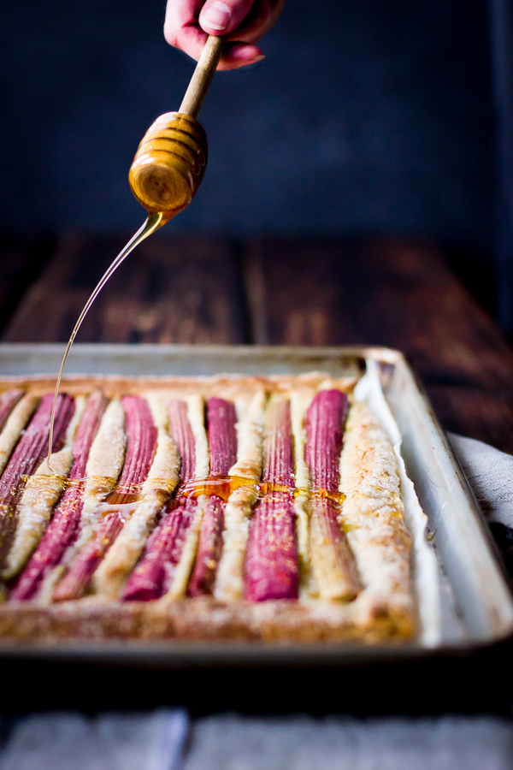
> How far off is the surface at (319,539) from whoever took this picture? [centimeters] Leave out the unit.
42.8
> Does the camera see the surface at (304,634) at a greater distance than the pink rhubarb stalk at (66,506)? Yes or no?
No
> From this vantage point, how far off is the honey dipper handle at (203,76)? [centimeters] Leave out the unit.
45.1
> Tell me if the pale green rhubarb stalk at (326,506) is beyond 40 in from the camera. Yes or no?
No
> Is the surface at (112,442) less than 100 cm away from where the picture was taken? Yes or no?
Yes
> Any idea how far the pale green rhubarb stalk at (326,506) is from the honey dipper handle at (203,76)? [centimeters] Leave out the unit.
23.2
